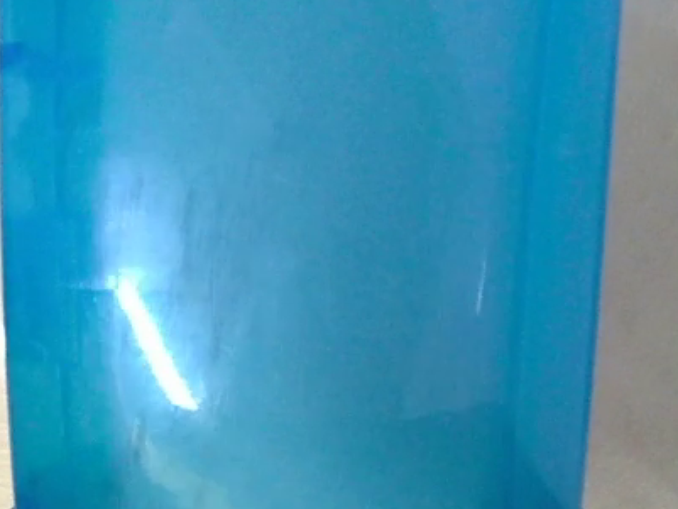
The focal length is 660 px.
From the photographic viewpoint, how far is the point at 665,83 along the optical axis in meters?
0.137

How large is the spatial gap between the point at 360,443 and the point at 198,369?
17 mm

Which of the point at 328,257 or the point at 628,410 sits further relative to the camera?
the point at 628,410

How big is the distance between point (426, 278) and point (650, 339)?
0.091 m

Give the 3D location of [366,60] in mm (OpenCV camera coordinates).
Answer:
(3, -19, 65)

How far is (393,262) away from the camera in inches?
2.53

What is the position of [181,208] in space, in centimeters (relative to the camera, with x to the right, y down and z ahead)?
(-1.5, -0.4, 6.4)

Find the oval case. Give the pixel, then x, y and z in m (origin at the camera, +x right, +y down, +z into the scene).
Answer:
(295, 284), at (-0.004, 0.003, 0.064)

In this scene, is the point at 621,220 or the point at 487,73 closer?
the point at 487,73

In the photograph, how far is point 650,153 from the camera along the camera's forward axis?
0.137 meters

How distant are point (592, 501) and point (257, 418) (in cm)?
10.0

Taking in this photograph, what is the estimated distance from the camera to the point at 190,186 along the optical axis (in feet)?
0.210

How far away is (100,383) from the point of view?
63mm

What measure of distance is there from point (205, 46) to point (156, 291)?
0.024 metres

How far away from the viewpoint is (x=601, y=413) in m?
0.137

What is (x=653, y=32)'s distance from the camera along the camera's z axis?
137 millimetres

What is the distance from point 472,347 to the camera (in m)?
0.063
